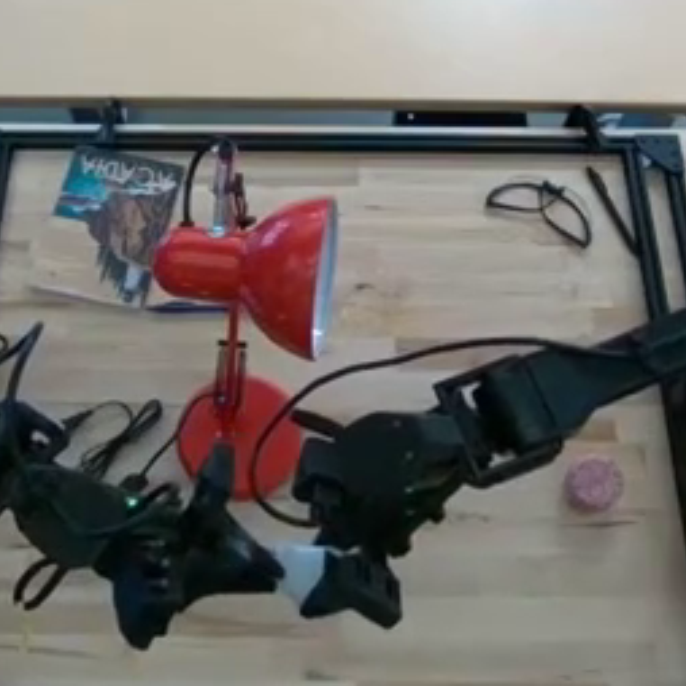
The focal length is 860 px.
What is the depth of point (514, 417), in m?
0.609
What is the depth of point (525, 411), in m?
0.607
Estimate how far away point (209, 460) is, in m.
0.640
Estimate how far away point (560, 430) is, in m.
0.601
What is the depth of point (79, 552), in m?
0.563
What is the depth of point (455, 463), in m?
0.611
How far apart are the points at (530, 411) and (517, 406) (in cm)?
1.0
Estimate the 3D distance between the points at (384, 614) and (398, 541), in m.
0.071
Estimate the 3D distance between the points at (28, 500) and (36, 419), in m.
0.088
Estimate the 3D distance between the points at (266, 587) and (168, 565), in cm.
12.0
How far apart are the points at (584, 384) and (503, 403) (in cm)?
5.9
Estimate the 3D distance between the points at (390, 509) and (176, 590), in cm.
17.0
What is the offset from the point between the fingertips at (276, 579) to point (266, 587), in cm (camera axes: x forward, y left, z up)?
-0.6, 0.9, -0.5
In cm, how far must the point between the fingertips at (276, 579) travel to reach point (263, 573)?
1.9
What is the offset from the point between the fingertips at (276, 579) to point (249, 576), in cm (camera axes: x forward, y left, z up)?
-0.2, 2.2, 0.3
